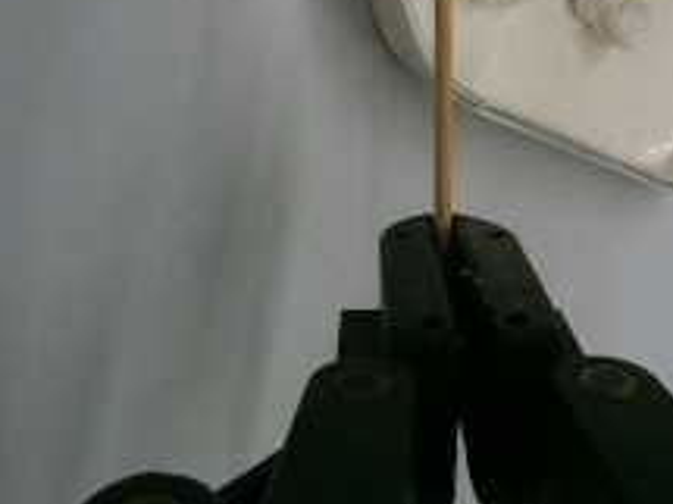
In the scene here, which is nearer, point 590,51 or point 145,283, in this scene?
point 145,283

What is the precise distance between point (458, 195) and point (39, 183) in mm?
91

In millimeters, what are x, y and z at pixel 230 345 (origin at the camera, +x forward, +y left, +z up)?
(129, 20, -17)

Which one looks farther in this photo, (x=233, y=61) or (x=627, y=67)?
(x=627, y=67)

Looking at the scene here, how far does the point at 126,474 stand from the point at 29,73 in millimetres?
68

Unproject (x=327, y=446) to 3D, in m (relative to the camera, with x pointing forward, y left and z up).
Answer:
(0.061, 0.001, -0.017)

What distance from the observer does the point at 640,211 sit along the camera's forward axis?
0.679 ft

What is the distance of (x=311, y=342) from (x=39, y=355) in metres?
0.05

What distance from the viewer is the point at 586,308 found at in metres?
0.20

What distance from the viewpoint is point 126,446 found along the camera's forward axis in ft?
0.39

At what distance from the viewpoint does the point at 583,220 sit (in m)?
0.19

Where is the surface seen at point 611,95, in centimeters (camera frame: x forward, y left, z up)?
(18.6, -7.8, 4.4)

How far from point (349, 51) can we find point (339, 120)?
14 millimetres

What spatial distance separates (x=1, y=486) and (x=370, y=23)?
0.11 m

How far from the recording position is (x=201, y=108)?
0.12 meters

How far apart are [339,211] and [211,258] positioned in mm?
29

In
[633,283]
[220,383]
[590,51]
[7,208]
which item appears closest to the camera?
[7,208]

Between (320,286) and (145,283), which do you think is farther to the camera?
(320,286)

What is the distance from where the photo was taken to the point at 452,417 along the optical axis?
0.250 feet

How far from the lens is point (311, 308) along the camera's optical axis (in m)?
0.14

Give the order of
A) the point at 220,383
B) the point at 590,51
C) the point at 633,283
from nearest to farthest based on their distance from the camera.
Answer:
the point at 220,383 → the point at 590,51 → the point at 633,283

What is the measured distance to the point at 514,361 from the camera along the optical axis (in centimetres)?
7.5

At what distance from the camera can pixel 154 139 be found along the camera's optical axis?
11.6 centimetres
